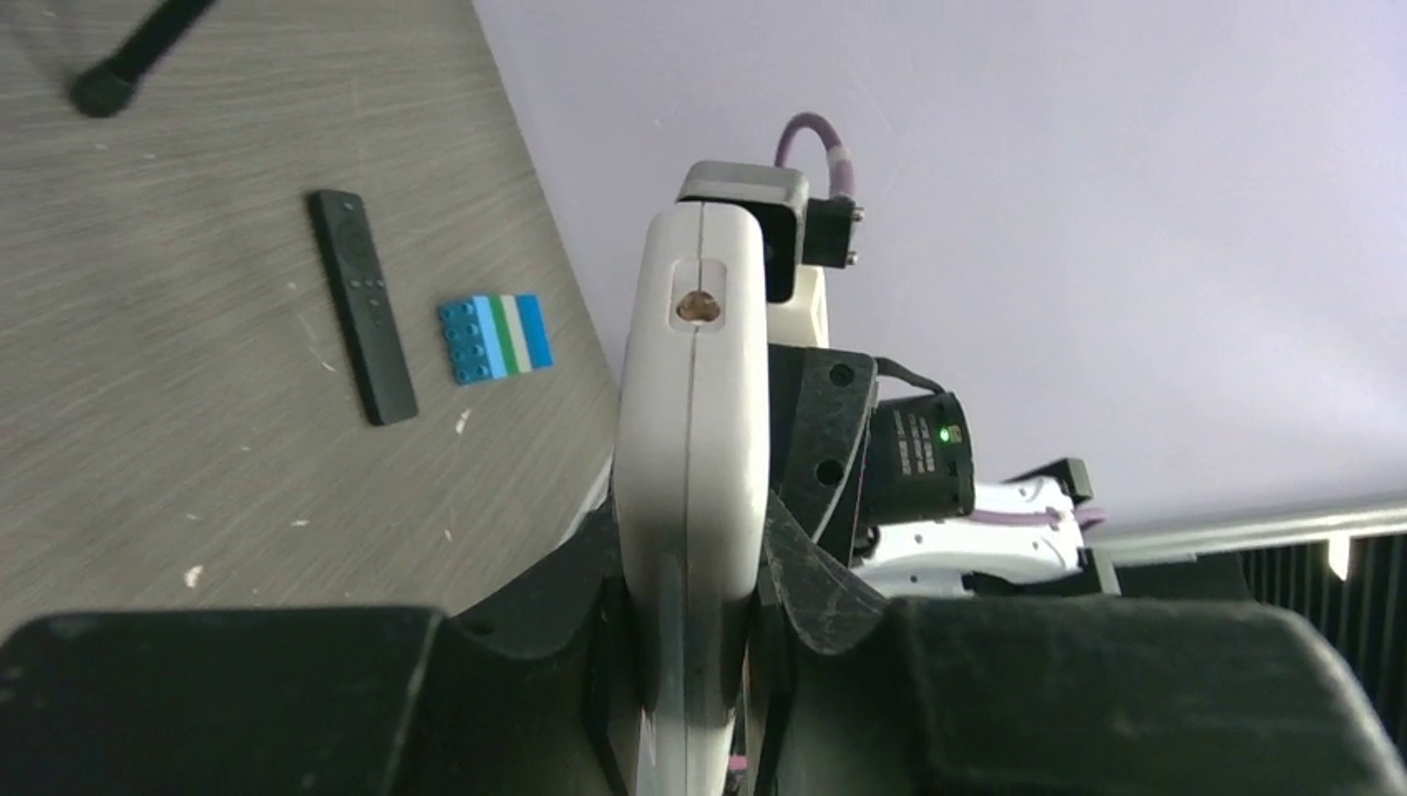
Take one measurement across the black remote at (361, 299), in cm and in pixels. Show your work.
True size ~ 14.9 cm
Endpoints: (332, 192), (395, 422)
Size in pixels = sqrt((395 - 332)**2 + (422 - 192)**2) = 238 px
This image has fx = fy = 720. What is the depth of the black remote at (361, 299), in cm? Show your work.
Depth = focal length * true size / size in pixels = 720 * 14.9 / 238 = 45.1 cm
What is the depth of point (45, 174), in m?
0.302
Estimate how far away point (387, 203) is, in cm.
50.9
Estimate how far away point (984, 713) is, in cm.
3.1
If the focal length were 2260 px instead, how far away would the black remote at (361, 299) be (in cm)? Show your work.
Depth = focal length * true size / size in pixels = 2260 * 14.9 / 238 = 141.5 cm
